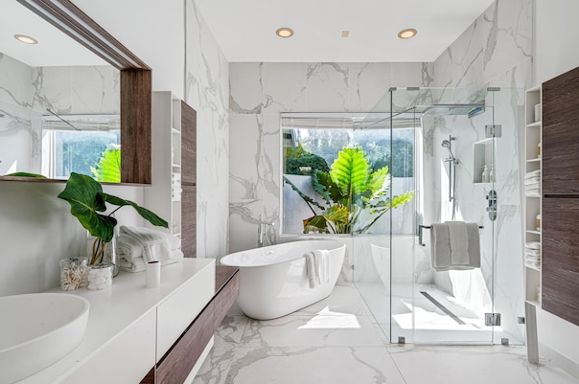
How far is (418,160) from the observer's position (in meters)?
2.72

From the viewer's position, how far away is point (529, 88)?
8.28 ft

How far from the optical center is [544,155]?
2.13 meters

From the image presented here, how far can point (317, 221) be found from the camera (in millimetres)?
4564

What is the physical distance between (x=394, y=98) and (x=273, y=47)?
1.65 meters

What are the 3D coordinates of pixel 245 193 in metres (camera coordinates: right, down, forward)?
(-0.55, 0.02, 4.42)

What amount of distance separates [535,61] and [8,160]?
315 centimetres

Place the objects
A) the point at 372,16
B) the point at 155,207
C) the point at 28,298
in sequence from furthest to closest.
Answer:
the point at 372,16, the point at 155,207, the point at 28,298

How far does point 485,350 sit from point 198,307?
7.23 ft

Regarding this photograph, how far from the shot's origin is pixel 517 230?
8.65ft

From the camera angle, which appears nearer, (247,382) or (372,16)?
(247,382)

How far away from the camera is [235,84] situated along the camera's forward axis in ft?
14.4

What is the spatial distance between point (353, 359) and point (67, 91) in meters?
2.29

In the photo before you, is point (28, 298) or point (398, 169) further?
point (398, 169)

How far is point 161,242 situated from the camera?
1.66 meters

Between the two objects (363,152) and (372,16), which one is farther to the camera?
(363,152)

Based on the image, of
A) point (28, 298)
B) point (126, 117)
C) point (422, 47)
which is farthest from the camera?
point (422, 47)

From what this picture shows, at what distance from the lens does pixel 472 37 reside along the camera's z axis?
346cm

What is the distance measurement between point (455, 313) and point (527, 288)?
58 cm

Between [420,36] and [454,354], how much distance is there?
298 cm

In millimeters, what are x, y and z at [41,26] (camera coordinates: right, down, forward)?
(-874, -585, 1234)

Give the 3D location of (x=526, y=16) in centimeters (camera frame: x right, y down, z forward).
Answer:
(176, -130, 264)

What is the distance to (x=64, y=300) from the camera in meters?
0.95
